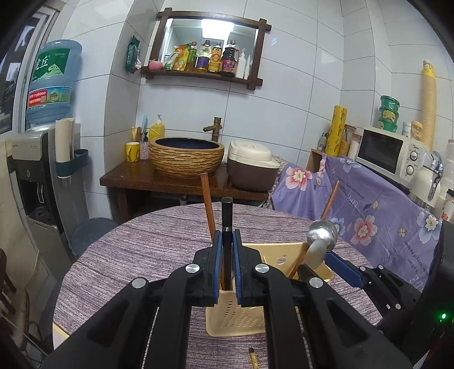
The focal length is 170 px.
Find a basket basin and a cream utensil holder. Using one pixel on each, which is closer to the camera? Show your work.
Basket basin: at (175, 156), depth ≈ 68.9 cm
Cream utensil holder: at (227, 319), depth ≈ 17.3 cm
Depths: 17.3 < 68.9
Closer: cream utensil holder
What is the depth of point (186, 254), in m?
0.364
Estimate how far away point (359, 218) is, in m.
0.676
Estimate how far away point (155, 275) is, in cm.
29.1
